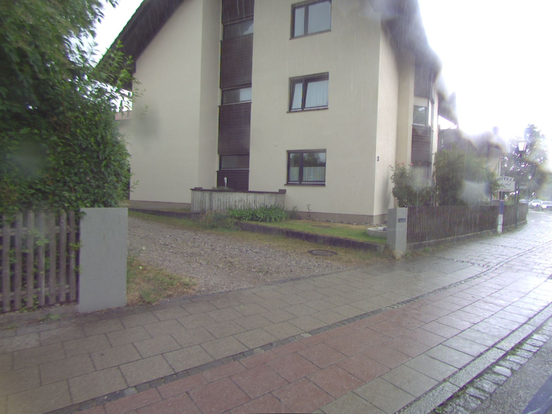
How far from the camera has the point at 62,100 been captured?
3.93 metres

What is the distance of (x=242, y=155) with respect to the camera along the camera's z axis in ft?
51.1

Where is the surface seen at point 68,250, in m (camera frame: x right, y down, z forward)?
(-2.31, 0.46, 3.92)

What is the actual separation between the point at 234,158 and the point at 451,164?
10.6 meters

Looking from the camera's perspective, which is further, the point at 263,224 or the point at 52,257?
the point at 263,224

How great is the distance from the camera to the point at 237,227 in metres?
10.8

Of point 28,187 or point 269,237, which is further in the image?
point 269,237

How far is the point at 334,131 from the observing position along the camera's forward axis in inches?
519

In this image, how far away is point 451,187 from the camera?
51.3 feet

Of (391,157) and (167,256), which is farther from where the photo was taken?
(391,157)

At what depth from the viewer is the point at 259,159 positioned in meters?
14.9

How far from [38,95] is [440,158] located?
18.1 metres

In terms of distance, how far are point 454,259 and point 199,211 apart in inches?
332

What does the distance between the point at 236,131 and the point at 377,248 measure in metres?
9.58

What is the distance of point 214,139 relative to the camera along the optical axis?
15.9m

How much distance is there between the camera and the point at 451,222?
9747mm

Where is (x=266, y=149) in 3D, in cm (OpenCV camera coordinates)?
(-38, -239, 1473)

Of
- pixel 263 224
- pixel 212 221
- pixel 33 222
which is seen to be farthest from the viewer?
pixel 212 221

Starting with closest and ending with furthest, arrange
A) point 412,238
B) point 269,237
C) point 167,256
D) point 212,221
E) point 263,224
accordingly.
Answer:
point 167,256 → point 412,238 → point 269,237 → point 263,224 → point 212,221

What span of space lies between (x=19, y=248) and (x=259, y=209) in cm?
905

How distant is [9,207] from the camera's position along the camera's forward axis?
3.57 meters

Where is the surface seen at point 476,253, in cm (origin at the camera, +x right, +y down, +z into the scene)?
(491, 109, 820)

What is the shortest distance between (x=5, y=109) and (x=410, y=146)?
48.7ft
